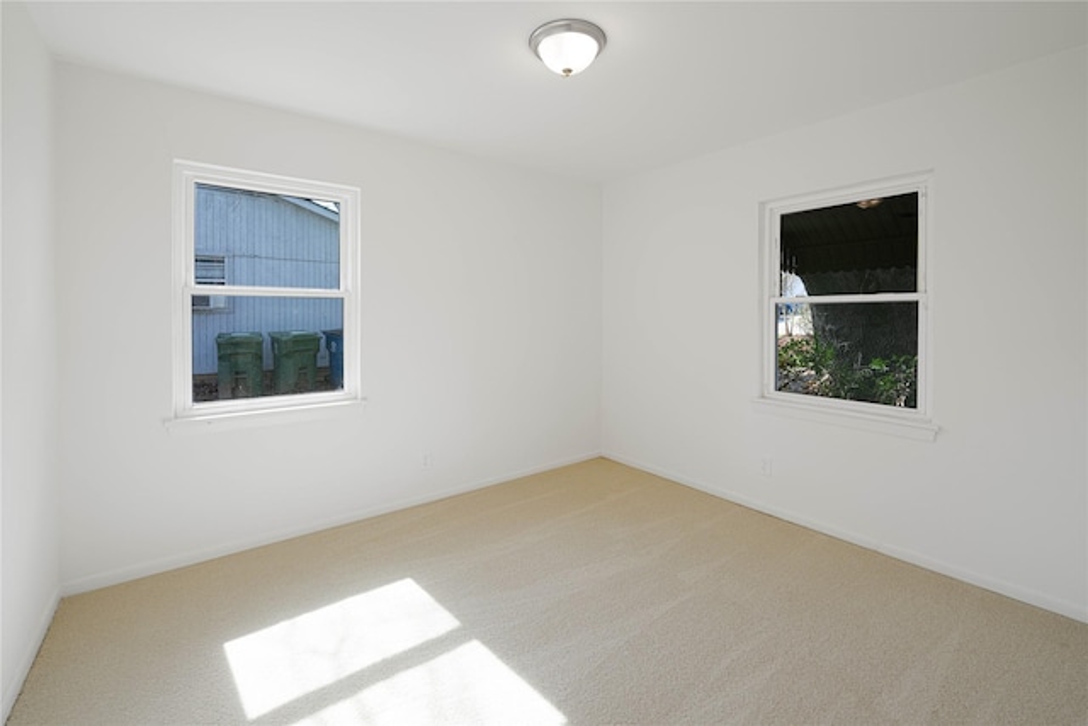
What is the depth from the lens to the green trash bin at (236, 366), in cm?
311.3
